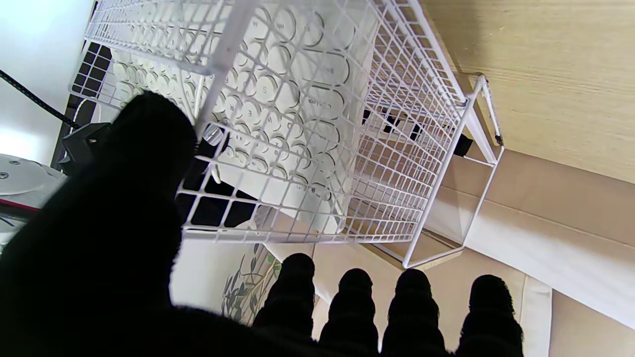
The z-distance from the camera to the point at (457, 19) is 157 mm.
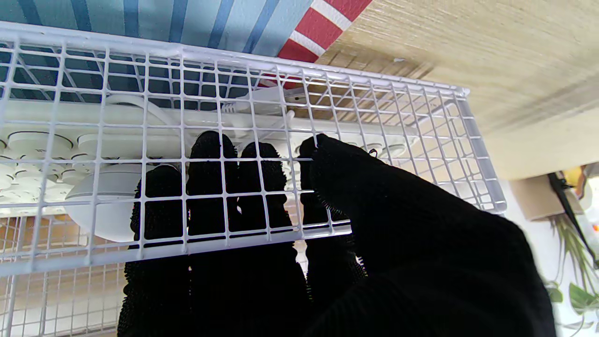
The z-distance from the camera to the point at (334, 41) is 136 mm.
